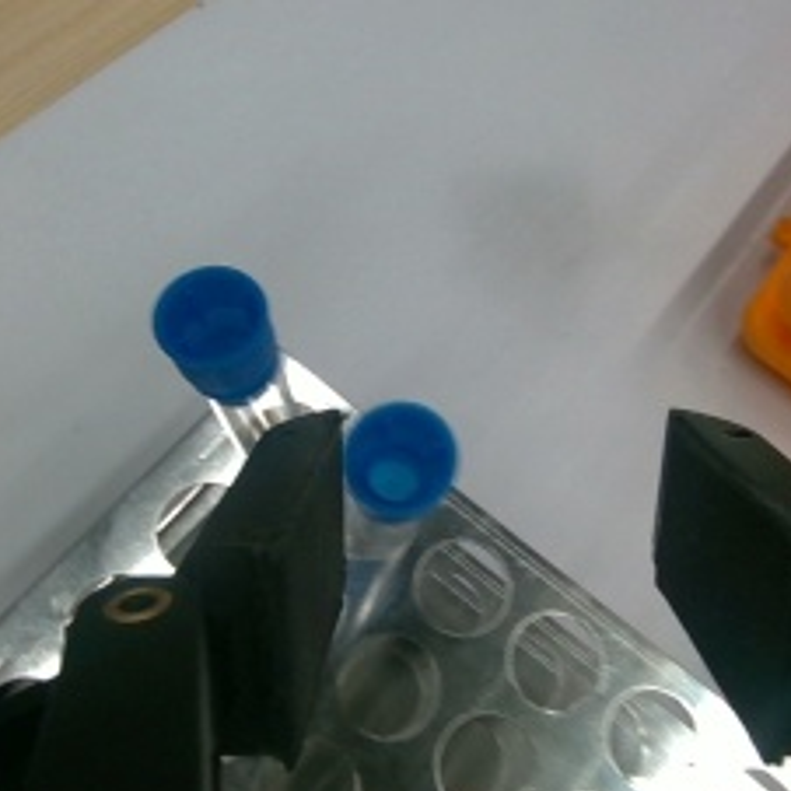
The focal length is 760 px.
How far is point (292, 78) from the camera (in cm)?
28.9
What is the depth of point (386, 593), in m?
0.15
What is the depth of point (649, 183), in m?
0.29
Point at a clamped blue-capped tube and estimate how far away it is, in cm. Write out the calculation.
Location: (215, 327)
Opposite edges: (191, 381), (266, 323)
Apparent span = sqrt((266 - 191)^2 + (381 - 323)^2) = 95 px
Real span: about 1.4 cm
Distance = focal length * real span / apparent span = 760 * 1.4 / 95 = 11.2 cm
